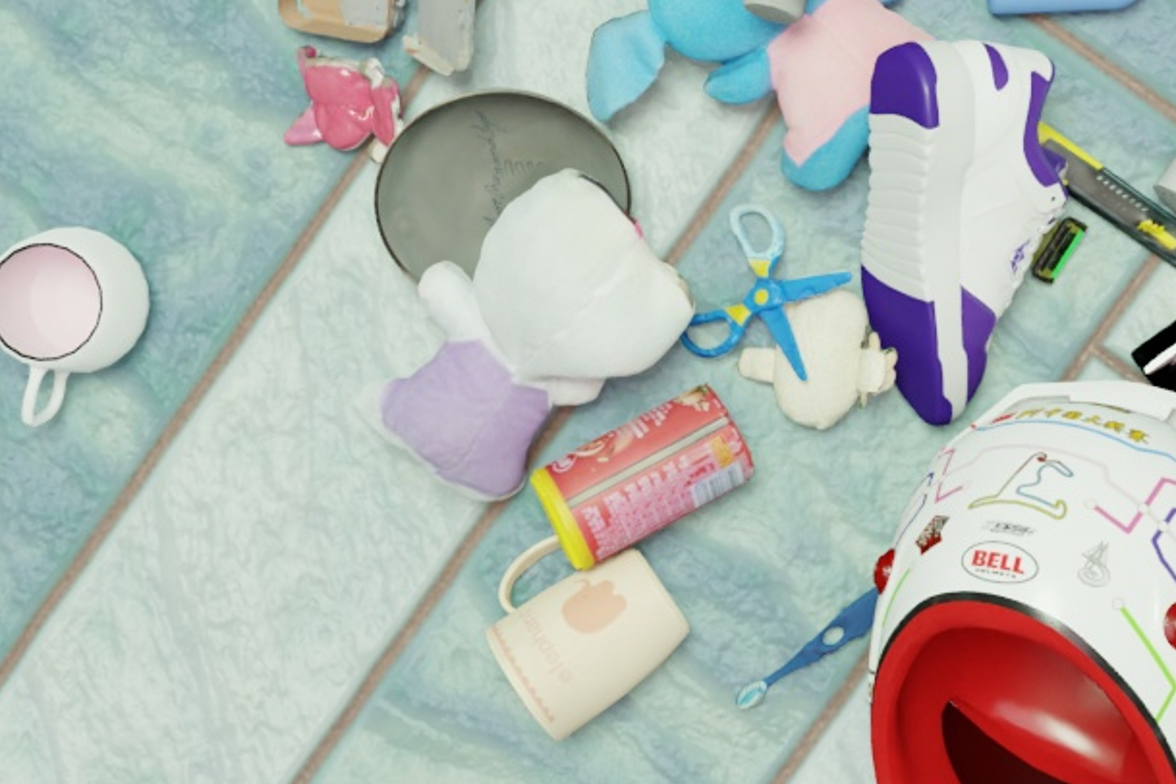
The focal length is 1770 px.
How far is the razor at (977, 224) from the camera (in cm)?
109.7
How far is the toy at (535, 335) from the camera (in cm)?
104.7
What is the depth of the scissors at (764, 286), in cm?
108.6
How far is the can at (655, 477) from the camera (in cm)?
106.8
